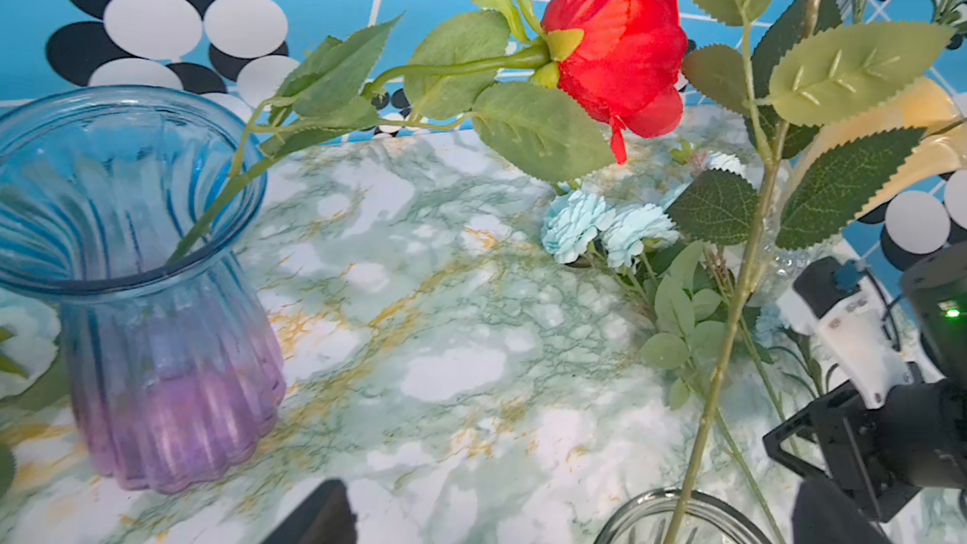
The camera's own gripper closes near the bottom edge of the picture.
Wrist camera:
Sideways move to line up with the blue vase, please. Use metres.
0.157 to the left
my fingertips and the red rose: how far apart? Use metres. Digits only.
0.161
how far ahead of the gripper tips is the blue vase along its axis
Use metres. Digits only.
0.102
